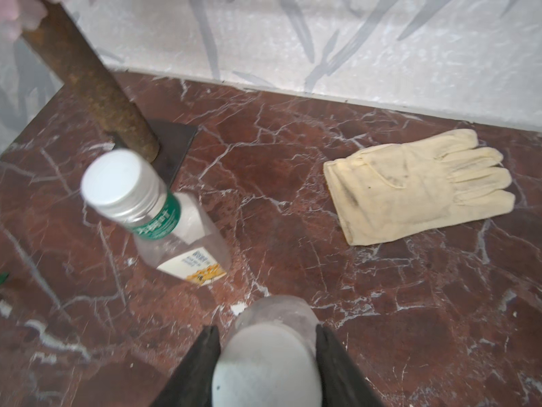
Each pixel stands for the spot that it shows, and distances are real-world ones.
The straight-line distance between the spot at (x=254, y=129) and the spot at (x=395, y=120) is 9.8 inches.
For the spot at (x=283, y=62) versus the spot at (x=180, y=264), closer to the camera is the spot at (x=180, y=264).
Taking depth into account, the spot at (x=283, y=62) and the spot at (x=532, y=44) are 14.0 inches apart.
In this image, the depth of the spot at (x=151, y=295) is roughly 12.1 inches.
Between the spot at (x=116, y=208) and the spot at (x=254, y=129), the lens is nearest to the spot at (x=116, y=208).
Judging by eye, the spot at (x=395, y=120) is 15.9 inches from the camera.
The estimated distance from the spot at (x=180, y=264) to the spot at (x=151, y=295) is 5.5 inches.
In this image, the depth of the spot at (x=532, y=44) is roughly 12.7 inches.
